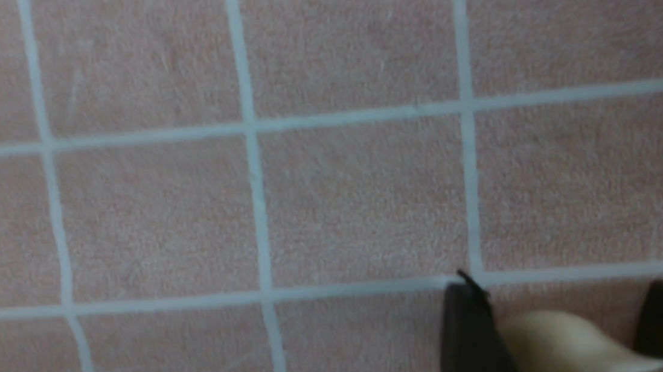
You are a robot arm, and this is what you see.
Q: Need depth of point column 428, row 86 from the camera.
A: Around 11.8 centimetres.
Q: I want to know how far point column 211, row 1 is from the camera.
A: Point column 211, row 1 sits about 12.2 centimetres away.
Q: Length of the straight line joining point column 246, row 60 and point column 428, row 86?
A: Roughly 4.1 centimetres in a straight line.
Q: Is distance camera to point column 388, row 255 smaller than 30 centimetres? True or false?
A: True
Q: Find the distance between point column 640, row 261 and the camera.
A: 11.7 centimetres or so.
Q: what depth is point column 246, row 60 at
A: Roughly 12.2 centimetres.
